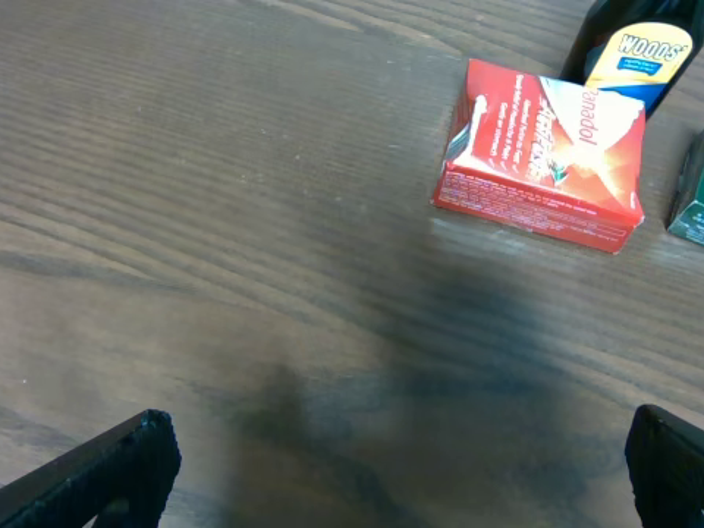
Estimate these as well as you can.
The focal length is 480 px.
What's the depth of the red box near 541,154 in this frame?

0.195 meters

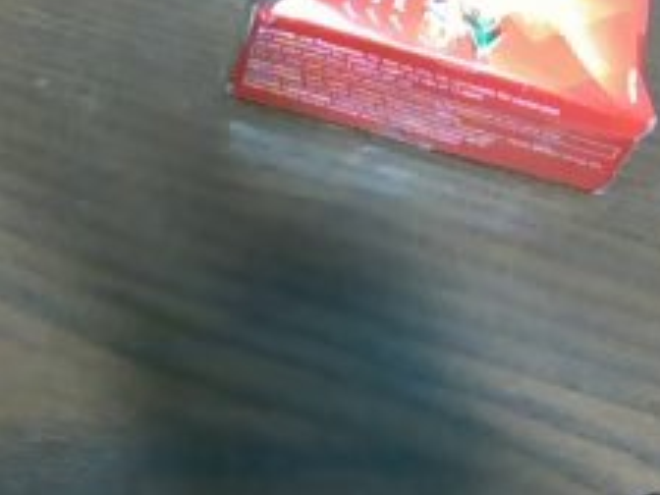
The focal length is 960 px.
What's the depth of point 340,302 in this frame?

0.206 meters

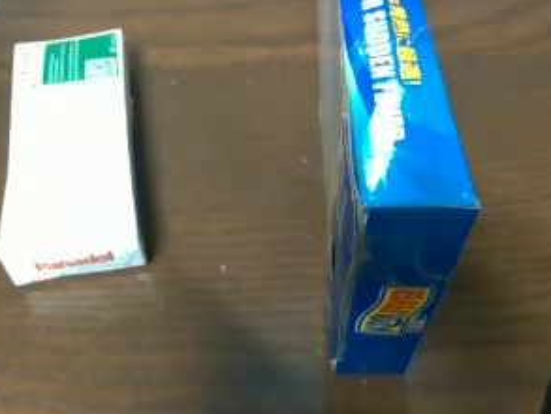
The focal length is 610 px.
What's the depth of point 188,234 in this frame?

0.247 meters

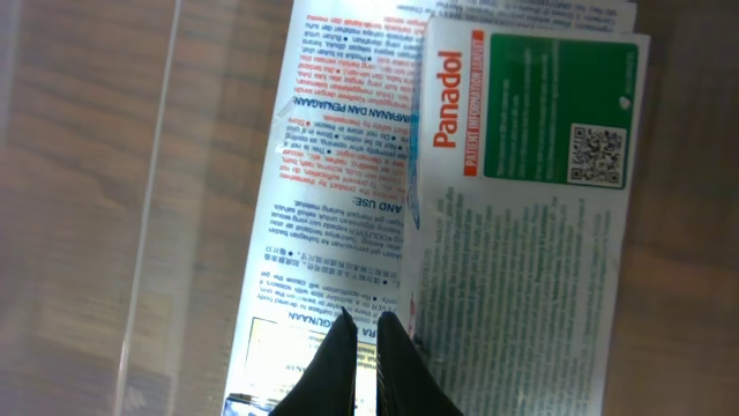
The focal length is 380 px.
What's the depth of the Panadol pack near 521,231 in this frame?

0.088 meters

